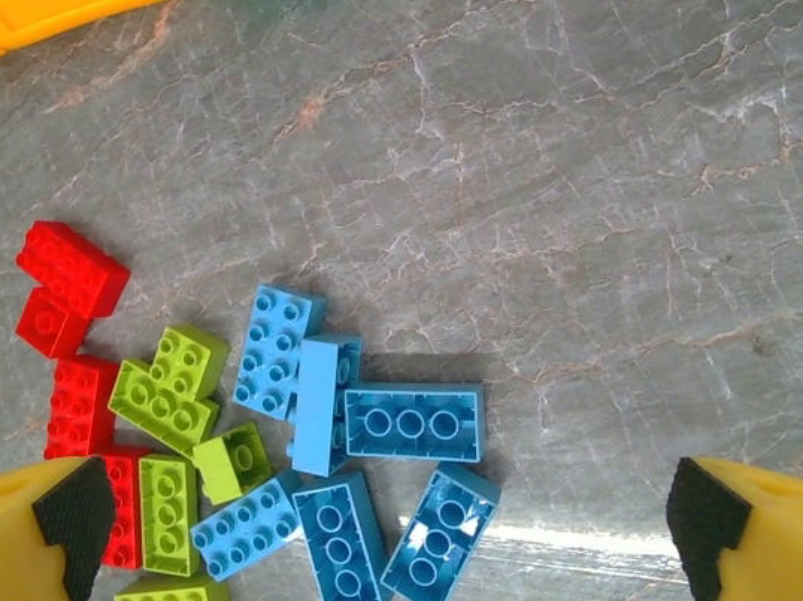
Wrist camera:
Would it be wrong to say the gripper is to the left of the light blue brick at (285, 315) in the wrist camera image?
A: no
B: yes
B: yes
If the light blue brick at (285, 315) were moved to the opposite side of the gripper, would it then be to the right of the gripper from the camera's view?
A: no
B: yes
B: yes
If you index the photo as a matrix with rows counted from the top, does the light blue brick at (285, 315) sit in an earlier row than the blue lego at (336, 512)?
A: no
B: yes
B: yes
